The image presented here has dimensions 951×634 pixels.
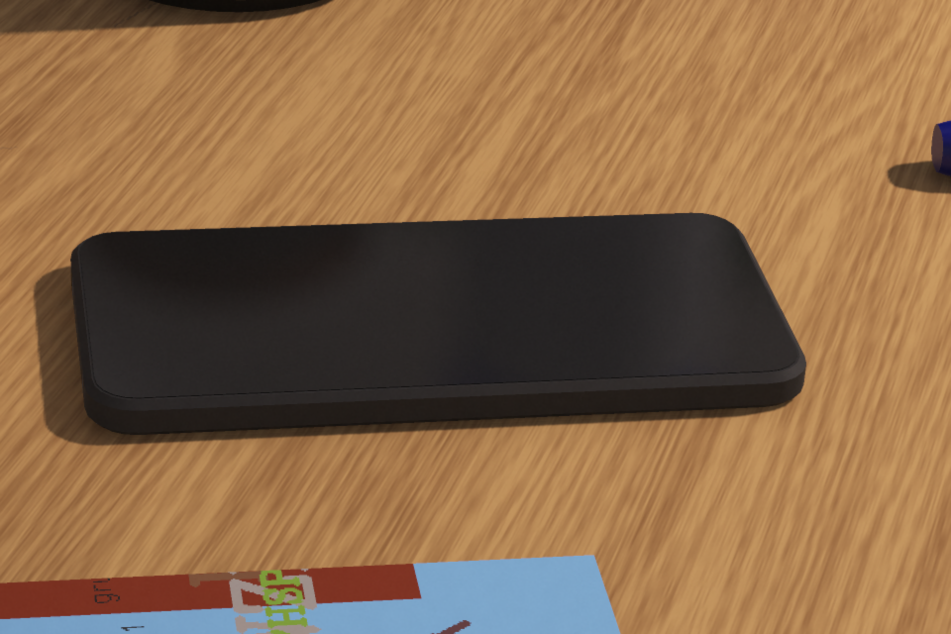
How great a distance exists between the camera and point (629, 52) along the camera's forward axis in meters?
0.738

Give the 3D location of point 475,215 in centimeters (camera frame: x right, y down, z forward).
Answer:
(0.0, -2.3, 66.0)

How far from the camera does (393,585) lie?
510 millimetres

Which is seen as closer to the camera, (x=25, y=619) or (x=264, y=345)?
(x=25, y=619)

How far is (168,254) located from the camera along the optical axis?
2.037ft

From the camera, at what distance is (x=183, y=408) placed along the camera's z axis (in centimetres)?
57.3

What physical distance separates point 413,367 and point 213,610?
100 millimetres

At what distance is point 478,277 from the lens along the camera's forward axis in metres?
0.620

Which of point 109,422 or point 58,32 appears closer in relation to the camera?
point 109,422

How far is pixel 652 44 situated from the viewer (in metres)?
0.743

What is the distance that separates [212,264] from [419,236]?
4.6 centimetres

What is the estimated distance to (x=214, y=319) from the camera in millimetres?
599

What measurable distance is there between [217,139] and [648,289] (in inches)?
4.77

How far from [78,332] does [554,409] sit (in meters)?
0.096

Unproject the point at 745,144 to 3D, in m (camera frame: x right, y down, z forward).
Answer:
(0.063, -0.041, 0.698)

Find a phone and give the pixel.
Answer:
(425, 323)

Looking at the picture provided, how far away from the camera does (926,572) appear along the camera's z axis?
1.807 ft

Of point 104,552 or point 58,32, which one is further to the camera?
point 58,32
